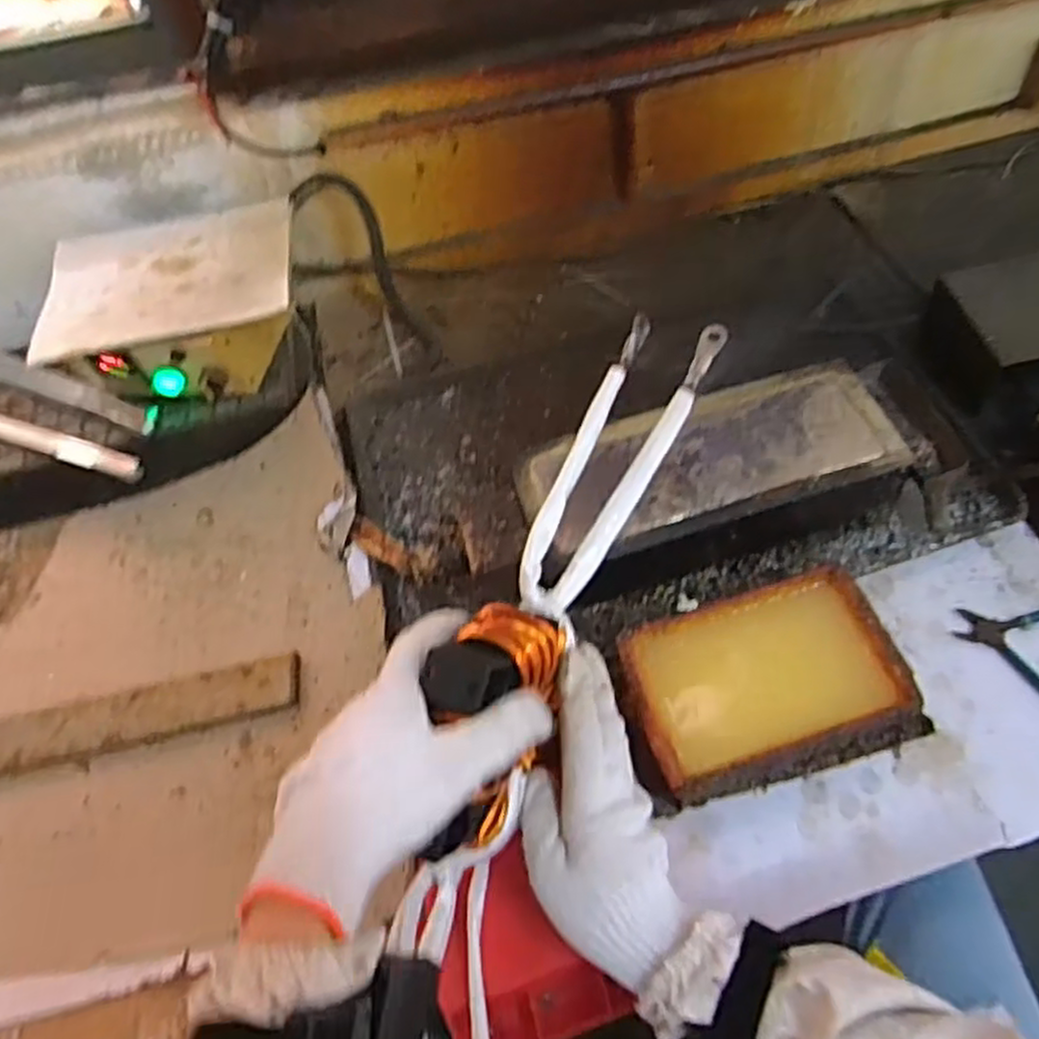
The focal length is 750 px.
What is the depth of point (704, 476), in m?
0.670
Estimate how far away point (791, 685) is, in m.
0.564
